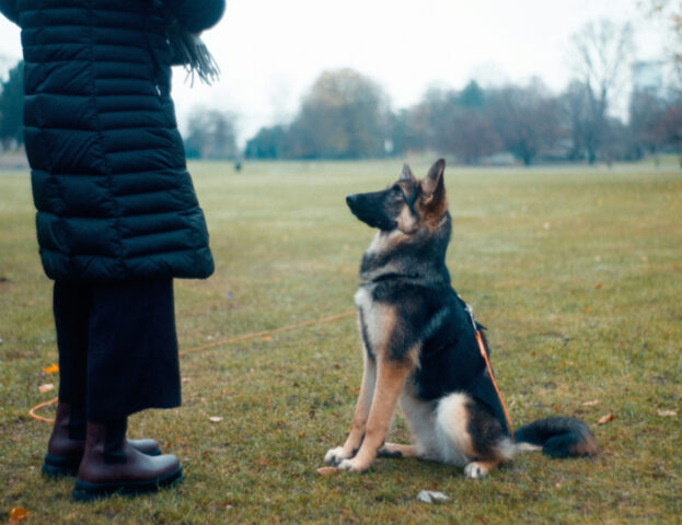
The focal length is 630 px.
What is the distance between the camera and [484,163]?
233 feet

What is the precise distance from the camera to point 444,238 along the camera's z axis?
3.69 m

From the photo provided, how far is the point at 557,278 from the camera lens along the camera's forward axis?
30.9ft

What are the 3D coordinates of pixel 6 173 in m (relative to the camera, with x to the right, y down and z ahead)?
(-28.57, -7.61, 53.72)

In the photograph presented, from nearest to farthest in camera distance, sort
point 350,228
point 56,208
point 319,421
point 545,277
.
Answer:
point 56,208, point 319,421, point 545,277, point 350,228

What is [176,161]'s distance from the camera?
2.99 m

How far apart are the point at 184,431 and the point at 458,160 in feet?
237

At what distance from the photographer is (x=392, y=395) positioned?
3.52 m

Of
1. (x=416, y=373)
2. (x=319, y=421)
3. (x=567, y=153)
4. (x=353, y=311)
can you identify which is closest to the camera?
(x=416, y=373)

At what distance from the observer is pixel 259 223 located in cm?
1814

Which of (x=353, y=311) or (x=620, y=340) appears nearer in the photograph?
(x=620, y=340)

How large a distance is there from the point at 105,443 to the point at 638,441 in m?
3.12

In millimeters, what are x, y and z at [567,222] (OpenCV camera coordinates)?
(5999, -1058, 16672)

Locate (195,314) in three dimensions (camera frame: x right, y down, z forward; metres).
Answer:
(-1.79, 0.64, 7.73)

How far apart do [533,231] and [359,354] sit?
10441 mm

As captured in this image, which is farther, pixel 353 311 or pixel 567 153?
pixel 567 153

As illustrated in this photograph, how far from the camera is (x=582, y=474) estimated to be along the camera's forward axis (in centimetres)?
350

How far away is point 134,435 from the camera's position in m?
4.11

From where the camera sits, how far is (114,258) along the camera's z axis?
2836mm

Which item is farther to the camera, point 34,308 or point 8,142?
point 8,142

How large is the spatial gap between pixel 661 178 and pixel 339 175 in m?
25.6

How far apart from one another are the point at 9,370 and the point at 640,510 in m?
4.91

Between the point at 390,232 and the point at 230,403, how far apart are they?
1922 mm
